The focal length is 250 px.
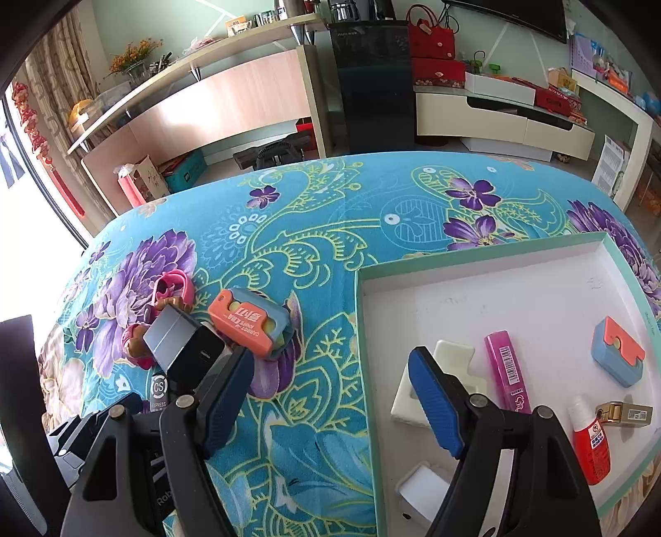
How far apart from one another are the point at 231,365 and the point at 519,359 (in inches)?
7.05

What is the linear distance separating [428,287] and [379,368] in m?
0.073

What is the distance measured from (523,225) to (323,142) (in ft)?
2.672

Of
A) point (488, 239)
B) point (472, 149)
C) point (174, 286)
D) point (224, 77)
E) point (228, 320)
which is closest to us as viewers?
point (228, 320)

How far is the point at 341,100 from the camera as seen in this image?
0.899m

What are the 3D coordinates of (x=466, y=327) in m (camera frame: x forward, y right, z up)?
(0.159, 0.097, -0.031)

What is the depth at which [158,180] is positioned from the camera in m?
1.110

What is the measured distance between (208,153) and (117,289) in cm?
156.1

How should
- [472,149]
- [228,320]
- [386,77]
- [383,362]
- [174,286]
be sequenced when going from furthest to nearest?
[472,149], [386,77], [174,286], [228,320], [383,362]

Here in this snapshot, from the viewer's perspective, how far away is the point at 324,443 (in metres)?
0.135

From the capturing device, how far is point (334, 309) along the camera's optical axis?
0.632 feet

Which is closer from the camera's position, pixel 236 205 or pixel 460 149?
pixel 236 205

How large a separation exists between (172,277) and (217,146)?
61.83 inches

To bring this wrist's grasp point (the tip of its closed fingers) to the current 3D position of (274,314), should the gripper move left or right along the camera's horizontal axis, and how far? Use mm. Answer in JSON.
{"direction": "left", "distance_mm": 40}

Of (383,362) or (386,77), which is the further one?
(386,77)

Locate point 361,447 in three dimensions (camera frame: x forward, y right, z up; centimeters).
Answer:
(13.0, 2.0, -9.9)

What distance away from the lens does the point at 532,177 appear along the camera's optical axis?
239 mm

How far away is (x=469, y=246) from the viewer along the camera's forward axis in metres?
0.202

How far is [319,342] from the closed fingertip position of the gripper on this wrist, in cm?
5.1

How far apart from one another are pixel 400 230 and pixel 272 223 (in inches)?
5.16

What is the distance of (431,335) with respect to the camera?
0.532 ft

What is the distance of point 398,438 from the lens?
127 mm

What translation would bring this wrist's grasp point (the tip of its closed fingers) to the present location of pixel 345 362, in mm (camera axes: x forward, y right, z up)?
(37, 10, -16)

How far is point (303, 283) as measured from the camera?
212 millimetres

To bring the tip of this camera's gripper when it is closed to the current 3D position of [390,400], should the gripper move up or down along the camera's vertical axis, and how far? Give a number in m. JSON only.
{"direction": "down", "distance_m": 0.036}

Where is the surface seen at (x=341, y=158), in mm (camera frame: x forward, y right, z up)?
(317, 17, 173)
